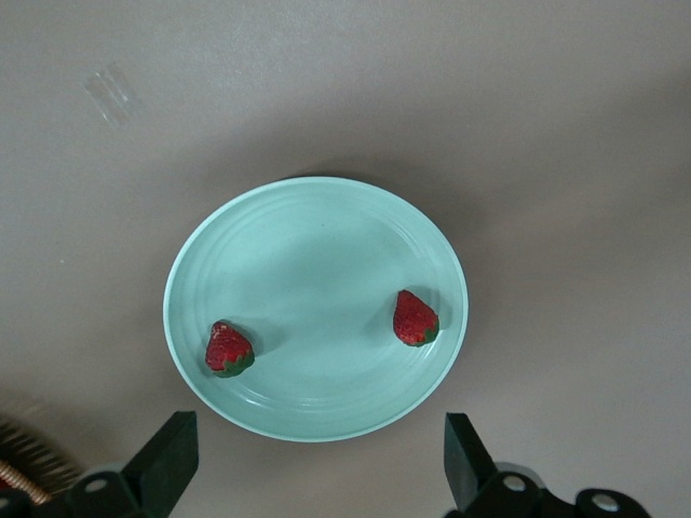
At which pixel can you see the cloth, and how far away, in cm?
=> No cloth in view.
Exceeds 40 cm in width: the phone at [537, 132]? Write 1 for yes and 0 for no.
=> Not found.
